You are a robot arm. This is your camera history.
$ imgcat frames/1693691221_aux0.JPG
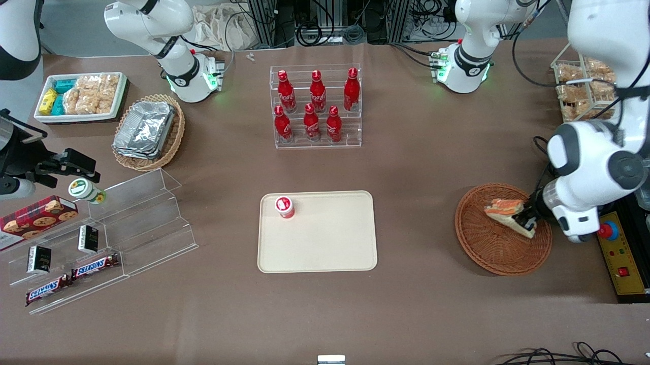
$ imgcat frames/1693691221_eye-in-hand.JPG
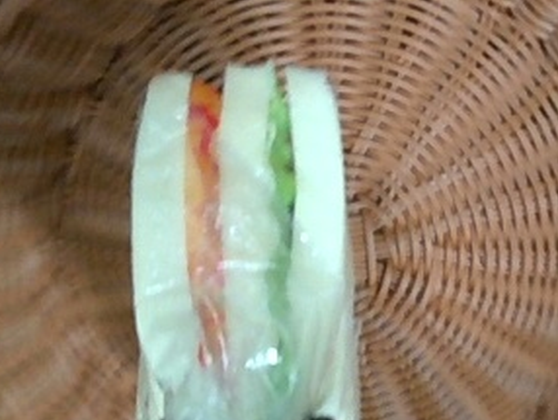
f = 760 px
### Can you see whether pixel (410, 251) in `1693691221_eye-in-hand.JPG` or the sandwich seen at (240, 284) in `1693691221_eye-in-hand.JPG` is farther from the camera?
Pixel (410, 251) in `1693691221_eye-in-hand.JPG` lies farther out.

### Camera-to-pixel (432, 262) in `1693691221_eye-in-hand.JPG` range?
That's 0.289 metres.

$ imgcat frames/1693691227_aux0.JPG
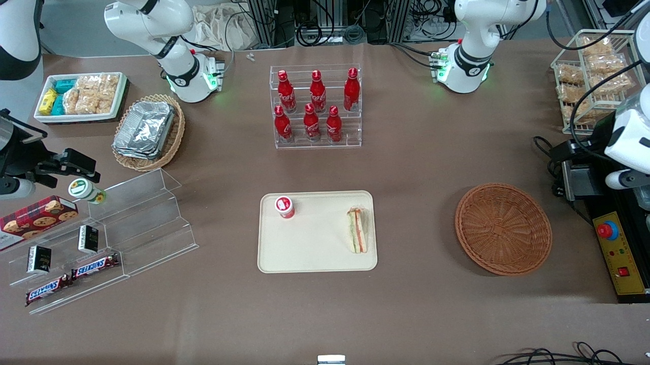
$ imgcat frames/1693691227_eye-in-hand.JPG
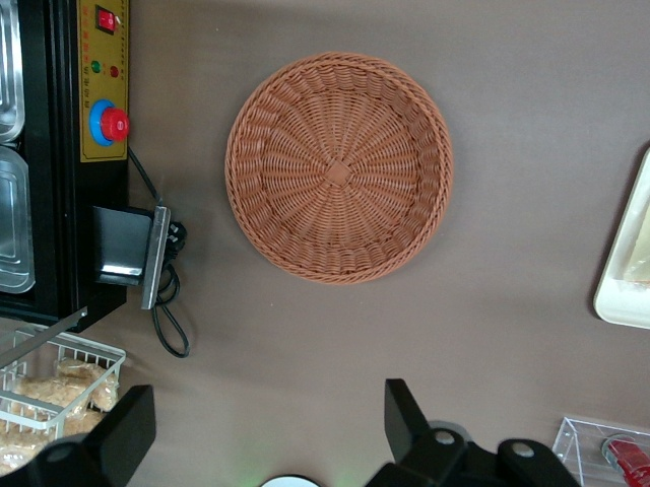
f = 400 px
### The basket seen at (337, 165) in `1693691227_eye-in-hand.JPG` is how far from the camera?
The basket seen at (337, 165) in `1693691227_eye-in-hand.JPG` sits about 0.540 metres away.

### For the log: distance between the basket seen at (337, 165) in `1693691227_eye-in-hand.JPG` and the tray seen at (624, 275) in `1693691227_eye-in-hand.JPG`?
About 0.435 metres.

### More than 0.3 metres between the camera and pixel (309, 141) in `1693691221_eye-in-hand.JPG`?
no

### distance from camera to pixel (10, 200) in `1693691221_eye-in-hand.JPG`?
Pixel (10, 200) in `1693691221_eye-in-hand.JPG` sits about 0.292 metres away.

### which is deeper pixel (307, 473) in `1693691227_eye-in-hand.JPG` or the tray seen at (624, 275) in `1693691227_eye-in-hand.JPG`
Pixel (307, 473) in `1693691227_eye-in-hand.JPG` is further away.

